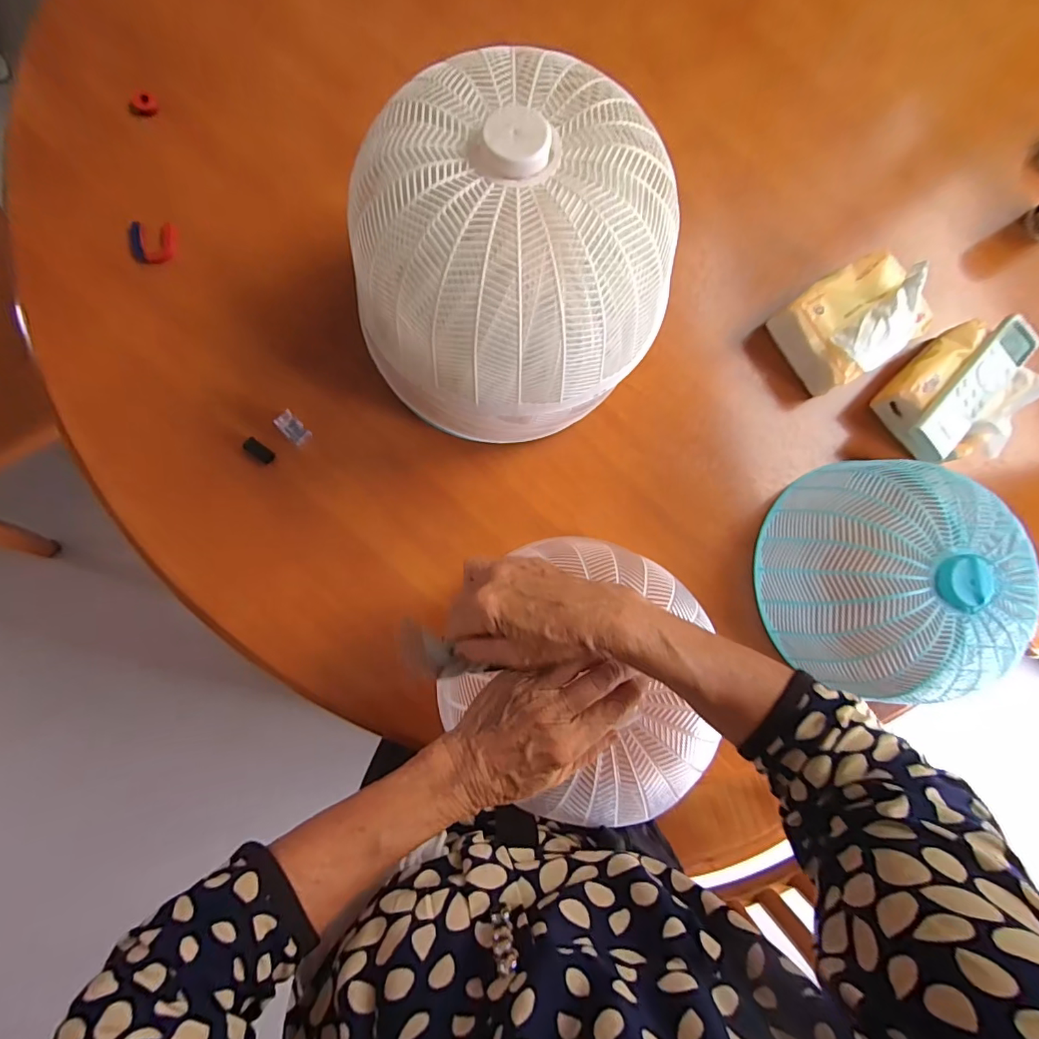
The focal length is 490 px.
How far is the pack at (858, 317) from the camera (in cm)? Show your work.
Edge pixels: (783, 358), (928, 264)
Real span ≈ 17.5 cm
Apparent span = √((928 − 783)² + (358 − 264)²) = 173 px
Depth = focal length × real span / apparent span = 490 × 17.5 / 173 = 49.6 cm
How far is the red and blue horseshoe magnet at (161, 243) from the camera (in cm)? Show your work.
Edge pixels: (127, 242), (177, 242)
Real span ≈ 4.7 cm
Apparent span = 177 − 127 = 50 px
Depth = focal length × real span / apparent span = 490 × 4.7 / 50 = 46.1 cm
